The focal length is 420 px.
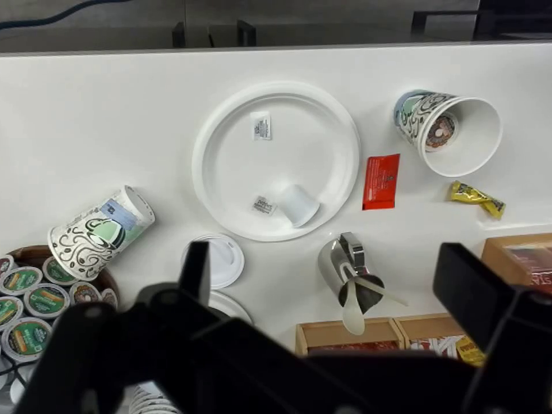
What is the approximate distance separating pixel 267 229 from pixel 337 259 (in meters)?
0.112

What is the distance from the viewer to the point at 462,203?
655mm

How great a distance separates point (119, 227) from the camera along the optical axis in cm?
50.8

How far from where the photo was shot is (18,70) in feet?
1.541

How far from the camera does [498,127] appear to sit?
537mm

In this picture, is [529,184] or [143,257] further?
[529,184]

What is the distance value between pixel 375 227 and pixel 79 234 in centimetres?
41.8

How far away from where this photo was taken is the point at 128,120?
20.38 inches

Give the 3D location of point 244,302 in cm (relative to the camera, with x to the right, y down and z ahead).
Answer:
(-5.2, 15.3, 67.5)

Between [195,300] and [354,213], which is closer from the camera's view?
[195,300]

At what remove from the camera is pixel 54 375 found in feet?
0.272

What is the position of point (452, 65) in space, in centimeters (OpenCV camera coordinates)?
(22.2, -17.9, 55.5)

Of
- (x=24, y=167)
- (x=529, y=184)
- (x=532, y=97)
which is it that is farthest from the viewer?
(x=529, y=184)

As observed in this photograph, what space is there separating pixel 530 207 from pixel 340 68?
14.92 inches

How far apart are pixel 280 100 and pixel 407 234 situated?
0.294 metres

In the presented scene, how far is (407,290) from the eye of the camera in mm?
716

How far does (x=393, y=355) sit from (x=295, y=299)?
60.2cm

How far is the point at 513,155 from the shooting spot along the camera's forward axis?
630 millimetres

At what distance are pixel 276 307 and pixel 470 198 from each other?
33.4cm

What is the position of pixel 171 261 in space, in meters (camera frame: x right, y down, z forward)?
(-0.156, 0.081, 0.618)

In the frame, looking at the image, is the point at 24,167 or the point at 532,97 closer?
the point at 24,167

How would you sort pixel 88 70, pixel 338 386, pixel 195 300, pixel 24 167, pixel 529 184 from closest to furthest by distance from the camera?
pixel 338 386
pixel 195 300
pixel 88 70
pixel 24 167
pixel 529 184

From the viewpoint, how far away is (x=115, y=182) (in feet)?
1.806
